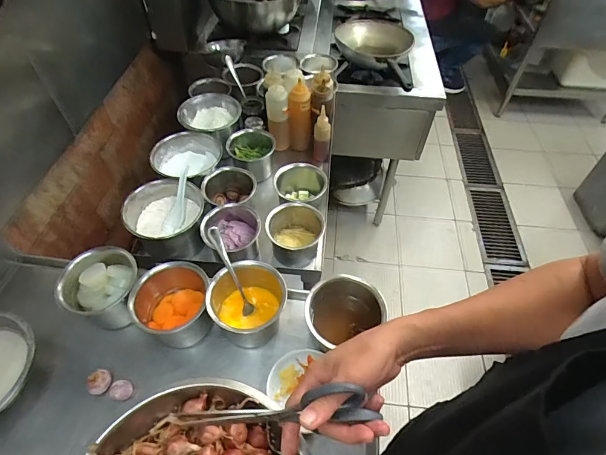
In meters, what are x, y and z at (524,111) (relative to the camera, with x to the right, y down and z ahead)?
(1.496, -0.782, 2.462)

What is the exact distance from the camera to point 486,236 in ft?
6.096

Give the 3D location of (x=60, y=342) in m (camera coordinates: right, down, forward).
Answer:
(-0.412, 0.195, 0.619)

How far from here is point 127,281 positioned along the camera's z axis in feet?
1.947

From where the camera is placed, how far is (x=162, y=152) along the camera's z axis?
0.860 metres

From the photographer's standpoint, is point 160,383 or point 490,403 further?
point 160,383

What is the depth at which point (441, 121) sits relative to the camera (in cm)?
235.6

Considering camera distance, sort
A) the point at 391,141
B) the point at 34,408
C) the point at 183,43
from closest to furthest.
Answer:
the point at 34,408
the point at 183,43
the point at 391,141

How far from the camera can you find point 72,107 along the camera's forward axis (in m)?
0.833

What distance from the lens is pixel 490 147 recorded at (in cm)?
228.1

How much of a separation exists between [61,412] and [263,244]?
0.455 meters

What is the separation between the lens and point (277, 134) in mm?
972

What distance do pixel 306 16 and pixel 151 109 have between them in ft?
2.299

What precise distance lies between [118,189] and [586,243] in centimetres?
212.7

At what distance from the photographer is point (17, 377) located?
1.723 feet

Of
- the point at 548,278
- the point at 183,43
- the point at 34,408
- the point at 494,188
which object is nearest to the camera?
the point at 548,278

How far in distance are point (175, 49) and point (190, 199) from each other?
0.618 meters

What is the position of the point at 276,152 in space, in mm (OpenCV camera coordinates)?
(-74, -209, 1012)

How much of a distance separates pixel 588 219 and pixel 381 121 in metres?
1.388

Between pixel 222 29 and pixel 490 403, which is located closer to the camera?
pixel 490 403

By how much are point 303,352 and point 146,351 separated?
0.259 m

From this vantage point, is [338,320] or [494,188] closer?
[338,320]

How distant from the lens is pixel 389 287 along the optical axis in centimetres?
176.6
